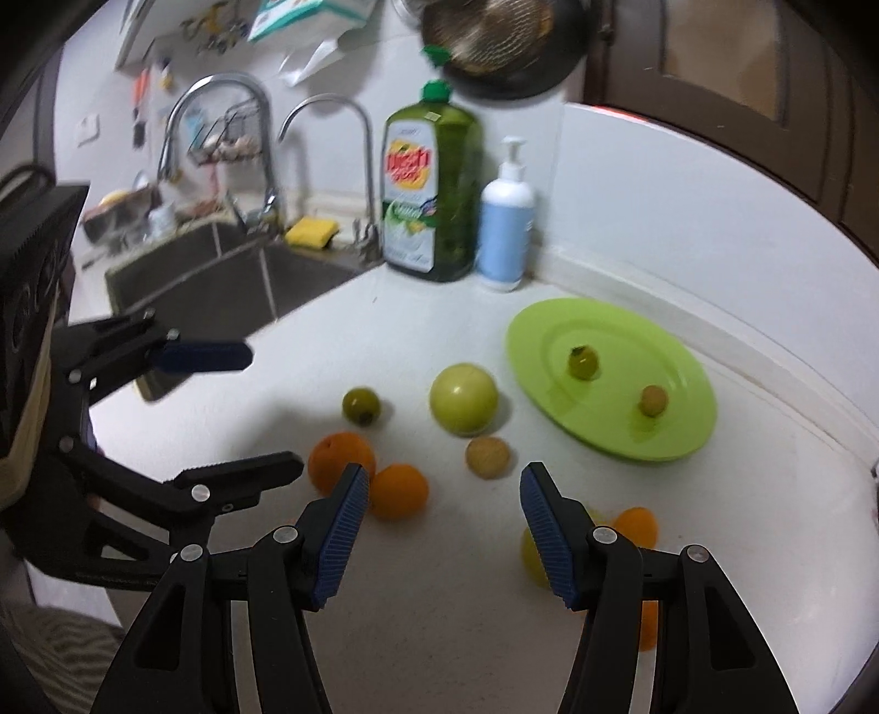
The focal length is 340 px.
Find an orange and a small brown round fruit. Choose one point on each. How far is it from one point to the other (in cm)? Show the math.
Orange: pixel (340, 450), depth ≈ 18.5 cm
Small brown round fruit: pixel (487, 455), depth ≈ 20.4 cm
Difference in the image plane ≈ 8.6 cm
Depth difference = 20.4 − 18.5 = 1.9 cm
Total distance = √(difference in the image plane² + depth difference²) = √(8.6² + 1.9²) = 8.8 cm
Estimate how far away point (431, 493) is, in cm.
20.6
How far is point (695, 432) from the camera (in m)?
0.227
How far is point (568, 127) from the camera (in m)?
0.304
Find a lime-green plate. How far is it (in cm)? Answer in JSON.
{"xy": [599, 410], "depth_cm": 25.9}
